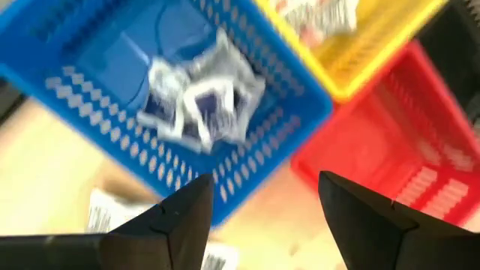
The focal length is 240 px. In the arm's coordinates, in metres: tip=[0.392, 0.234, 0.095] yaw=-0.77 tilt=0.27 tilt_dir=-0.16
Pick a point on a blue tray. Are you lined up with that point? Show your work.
Blue tray: at (80, 45)
Going straight down, the gripper lands at: (231, 142)
Offset right in the picture: about -0.097 m
Offset up in the picture: about 0.069 m
Picture right, in the arm's axes = (cos(yaw), sin(yaw)) = (cos(-0.77), sin(-0.77)) = (0.718, -0.696)
Picture up, in the arm's axes = (-sin(yaw), cos(yaw)) = (0.696, 0.718)
Move = offset right * picture right + offset up * picture up = -0.097 * (0.718, -0.696) + 0.069 * (0.696, 0.718) = (-0.022, 0.117) m
New position = tip + move = (0.392, 0.234) + (-0.022, 0.117) = (0.370, 0.351) m
Distance to move = sqrt((-0.022)^2 + 0.117^2) = 0.119 m
Lined up (within 0.02 m)? 0.119 >= 0.02, so no
